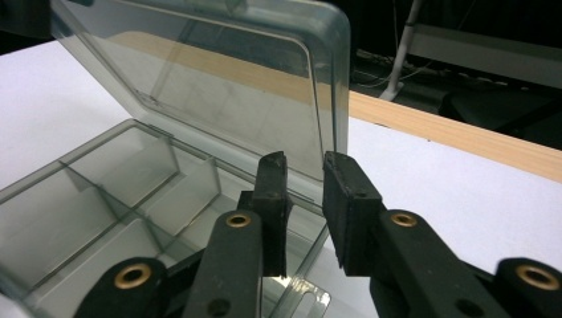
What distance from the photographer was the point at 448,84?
1.687m

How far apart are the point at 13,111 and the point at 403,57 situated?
1.491m

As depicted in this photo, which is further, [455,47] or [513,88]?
[513,88]

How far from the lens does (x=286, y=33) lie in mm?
92

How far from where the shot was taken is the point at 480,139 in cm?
33.6

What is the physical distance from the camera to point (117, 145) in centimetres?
24.6

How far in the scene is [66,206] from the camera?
0.598 ft

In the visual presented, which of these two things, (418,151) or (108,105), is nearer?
(418,151)

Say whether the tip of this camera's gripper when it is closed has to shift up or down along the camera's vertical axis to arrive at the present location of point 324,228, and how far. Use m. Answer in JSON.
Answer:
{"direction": "down", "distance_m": 0.035}

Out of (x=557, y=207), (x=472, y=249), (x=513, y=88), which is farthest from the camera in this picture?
(x=513, y=88)

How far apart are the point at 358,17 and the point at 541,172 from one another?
1.404m

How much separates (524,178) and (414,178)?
0.098 m

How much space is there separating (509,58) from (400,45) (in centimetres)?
44.9

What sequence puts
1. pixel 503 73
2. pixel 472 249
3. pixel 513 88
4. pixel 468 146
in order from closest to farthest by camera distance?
1. pixel 472 249
2. pixel 468 146
3. pixel 503 73
4. pixel 513 88

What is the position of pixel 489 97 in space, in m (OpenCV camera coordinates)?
(0.573, -0.167, 0.782)

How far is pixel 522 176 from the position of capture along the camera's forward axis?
10.07 inches

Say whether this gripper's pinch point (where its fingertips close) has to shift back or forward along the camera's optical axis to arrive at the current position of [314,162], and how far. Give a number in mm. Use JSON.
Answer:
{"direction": "forward", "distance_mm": 52}

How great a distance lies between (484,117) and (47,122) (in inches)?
34.13

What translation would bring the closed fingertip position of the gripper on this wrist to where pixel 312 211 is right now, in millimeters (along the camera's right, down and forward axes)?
(11, 27, 73)

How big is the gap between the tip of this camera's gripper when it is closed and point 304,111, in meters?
0.024

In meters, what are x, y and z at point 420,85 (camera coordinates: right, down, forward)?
(0.817, -0.425, 1.670)

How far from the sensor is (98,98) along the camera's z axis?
0.354 meters

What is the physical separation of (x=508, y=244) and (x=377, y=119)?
19.7 cm

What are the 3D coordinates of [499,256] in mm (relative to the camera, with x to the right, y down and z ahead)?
(153, 69, 201)

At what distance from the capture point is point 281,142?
0.167m

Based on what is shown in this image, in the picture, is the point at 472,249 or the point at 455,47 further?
the point at 455,47

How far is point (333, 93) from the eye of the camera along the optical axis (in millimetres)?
106
